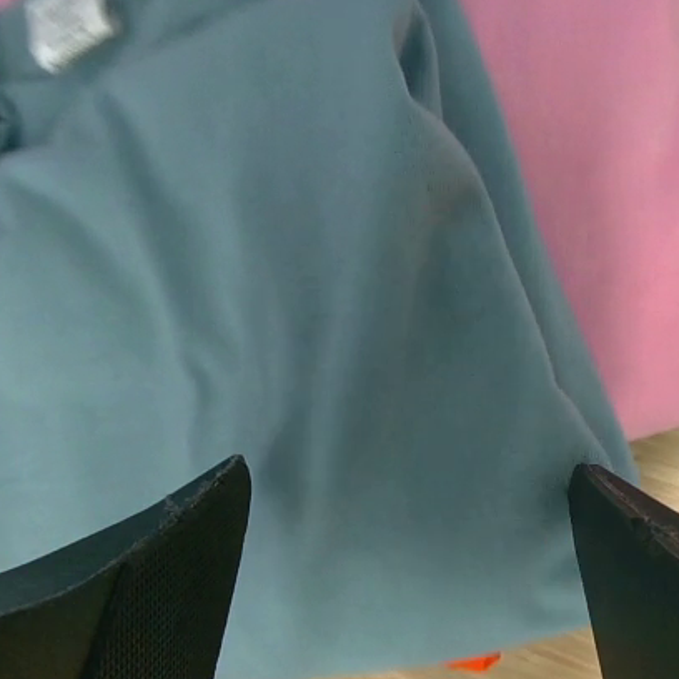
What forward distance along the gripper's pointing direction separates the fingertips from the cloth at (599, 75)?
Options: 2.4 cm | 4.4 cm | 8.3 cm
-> 8.3 cm
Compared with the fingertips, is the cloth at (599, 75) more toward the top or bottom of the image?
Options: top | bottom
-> top
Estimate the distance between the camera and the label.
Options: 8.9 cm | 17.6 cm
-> 17.6 cm
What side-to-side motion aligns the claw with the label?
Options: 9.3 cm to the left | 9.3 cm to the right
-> 9.3 cm to the left
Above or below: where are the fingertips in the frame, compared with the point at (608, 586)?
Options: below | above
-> above
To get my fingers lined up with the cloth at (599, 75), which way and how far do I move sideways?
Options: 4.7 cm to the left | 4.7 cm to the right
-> 4.7 cm to the right
